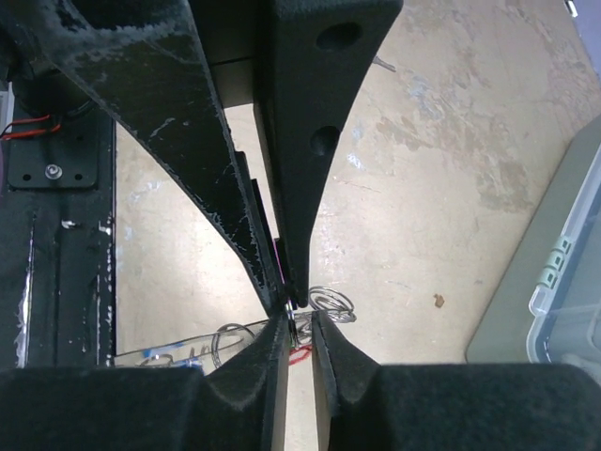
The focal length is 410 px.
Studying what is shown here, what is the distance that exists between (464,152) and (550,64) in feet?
0.871

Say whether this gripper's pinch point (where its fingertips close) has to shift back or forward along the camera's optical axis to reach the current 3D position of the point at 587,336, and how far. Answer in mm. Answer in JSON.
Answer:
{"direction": "forward", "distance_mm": 136}

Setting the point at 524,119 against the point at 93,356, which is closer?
the point at 93,356

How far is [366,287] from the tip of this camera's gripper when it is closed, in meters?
0.275

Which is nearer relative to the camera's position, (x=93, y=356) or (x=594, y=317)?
(x=594, y=317)

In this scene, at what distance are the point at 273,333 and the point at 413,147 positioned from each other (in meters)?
0.424

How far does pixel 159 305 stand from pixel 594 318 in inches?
13.41

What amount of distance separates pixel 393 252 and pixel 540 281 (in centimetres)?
14.3

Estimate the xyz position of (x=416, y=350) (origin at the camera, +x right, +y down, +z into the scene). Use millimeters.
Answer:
(115, 125, 401)

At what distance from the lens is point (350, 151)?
0.465 metres

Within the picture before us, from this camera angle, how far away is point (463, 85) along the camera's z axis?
0.553 m

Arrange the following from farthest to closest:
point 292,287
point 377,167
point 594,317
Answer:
point 377,167 > point 594,317 > point 292,287

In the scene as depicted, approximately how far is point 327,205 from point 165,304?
188mm

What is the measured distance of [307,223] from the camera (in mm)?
119

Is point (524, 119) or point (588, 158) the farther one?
point (524, 119)

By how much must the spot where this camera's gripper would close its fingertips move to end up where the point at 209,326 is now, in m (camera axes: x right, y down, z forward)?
(-0.080, 0.052, 0.215)

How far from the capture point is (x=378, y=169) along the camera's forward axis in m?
0.466

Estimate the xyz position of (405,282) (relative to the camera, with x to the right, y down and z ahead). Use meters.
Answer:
(0.110, 0.059, 0.425)

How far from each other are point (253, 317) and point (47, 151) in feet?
0.783

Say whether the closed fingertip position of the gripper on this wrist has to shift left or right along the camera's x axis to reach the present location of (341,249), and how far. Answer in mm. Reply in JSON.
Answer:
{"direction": "right", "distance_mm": 42}

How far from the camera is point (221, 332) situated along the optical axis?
13.99 inches

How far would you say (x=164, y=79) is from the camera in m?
0.067

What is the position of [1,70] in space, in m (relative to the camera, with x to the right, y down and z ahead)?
(-0.223, -0.115, 0.304)

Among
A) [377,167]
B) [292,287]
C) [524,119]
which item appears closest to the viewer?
[292,287]

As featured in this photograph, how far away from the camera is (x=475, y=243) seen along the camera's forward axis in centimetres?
46.5

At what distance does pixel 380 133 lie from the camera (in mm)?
486

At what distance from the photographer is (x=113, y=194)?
37.8 cm
